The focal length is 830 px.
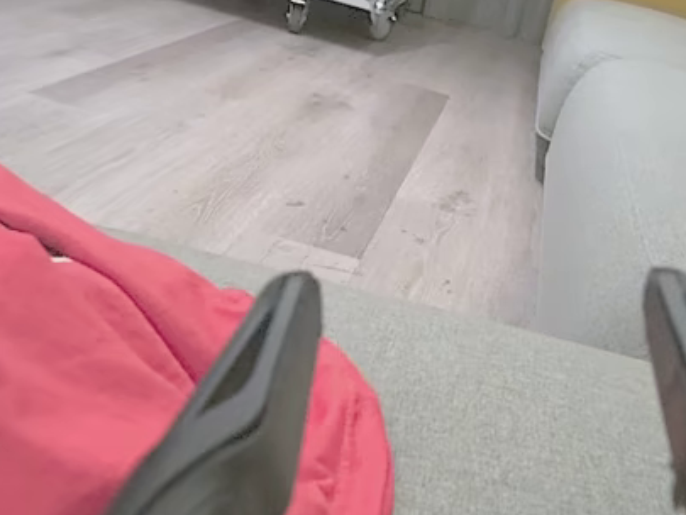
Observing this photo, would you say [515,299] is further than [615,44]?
No

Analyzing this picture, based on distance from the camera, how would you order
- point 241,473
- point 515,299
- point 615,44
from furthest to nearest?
point 615,44 > point 515,299 > point 241,473

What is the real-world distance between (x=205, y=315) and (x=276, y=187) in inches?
46.32

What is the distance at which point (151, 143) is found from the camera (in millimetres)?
1559

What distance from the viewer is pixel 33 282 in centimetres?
22.9

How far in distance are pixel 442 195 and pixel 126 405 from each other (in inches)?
56.19

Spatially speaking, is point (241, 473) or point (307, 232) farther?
point (307, 232)

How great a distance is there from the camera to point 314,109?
193.8cm

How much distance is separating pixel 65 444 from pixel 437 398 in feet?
0.550

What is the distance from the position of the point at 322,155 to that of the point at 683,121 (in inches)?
31.47

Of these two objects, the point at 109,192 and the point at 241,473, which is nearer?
the point at 241,473

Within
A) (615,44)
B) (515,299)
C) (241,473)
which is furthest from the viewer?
(615,44)

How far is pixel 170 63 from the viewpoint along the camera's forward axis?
2018mm

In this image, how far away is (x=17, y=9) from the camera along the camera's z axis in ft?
7.095

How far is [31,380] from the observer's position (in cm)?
21.5

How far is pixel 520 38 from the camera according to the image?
3.516 m

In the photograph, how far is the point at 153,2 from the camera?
2.565m

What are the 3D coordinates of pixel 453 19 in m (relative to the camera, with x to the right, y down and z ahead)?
(0.483, -1.042, 3.562)

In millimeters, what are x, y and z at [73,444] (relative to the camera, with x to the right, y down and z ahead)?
(-62, 44, 209)

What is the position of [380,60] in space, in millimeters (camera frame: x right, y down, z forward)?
(119, -606, 2537)

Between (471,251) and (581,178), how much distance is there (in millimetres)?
425

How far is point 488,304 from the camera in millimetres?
1246

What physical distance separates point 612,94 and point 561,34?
0.934m
